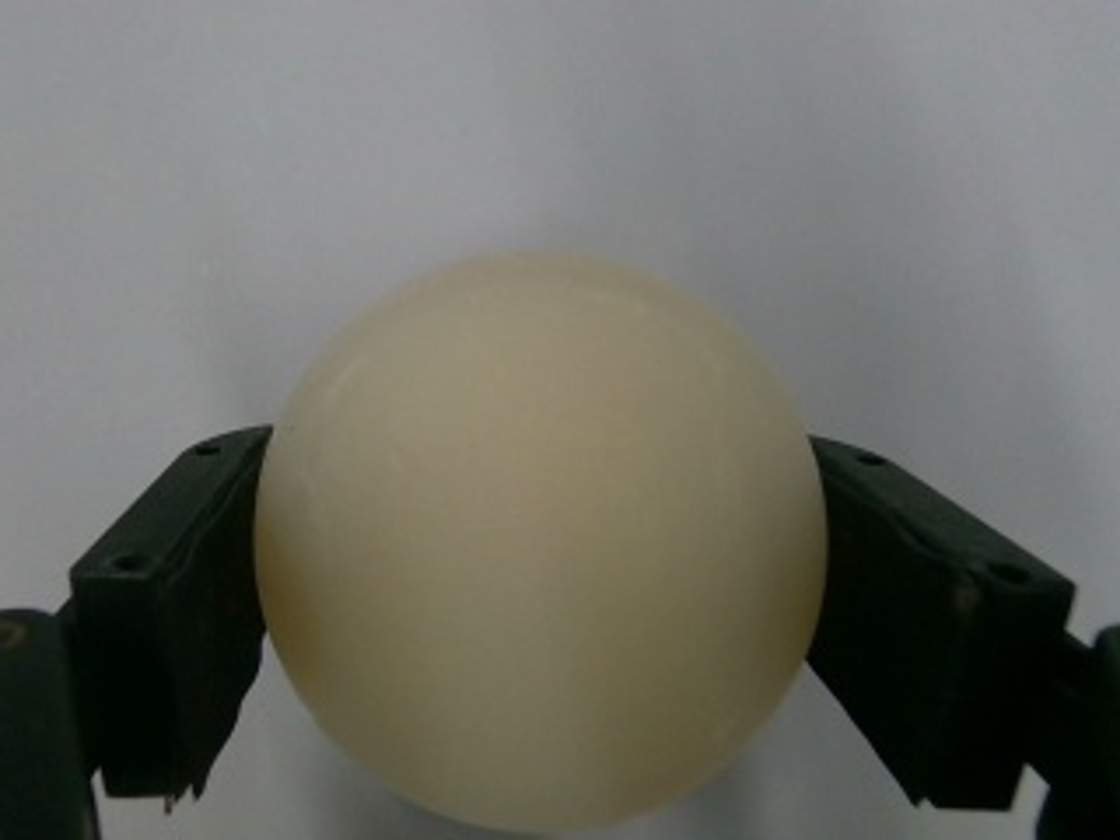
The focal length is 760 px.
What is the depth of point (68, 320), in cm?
11.7
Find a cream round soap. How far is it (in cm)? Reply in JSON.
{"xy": [540, 540], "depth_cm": 7.2}
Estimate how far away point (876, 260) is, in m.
0.116
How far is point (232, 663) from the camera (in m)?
0.079
